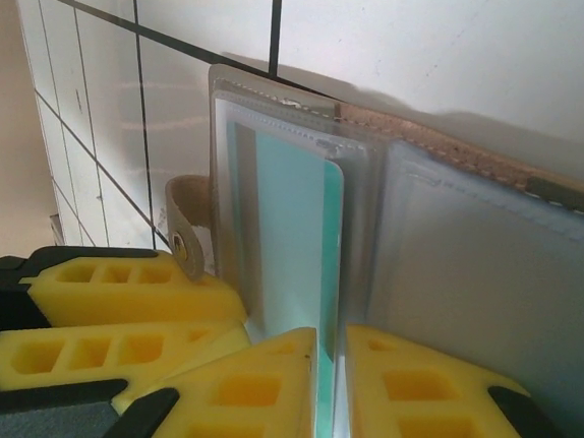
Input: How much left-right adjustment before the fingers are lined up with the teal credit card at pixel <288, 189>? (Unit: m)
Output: 0.011 metres to the left.
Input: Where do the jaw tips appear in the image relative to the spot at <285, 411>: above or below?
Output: Above.
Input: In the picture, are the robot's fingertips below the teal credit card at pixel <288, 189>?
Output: Yes.
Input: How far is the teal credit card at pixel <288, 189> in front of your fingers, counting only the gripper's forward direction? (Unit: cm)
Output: Around 2.1 centimetres.
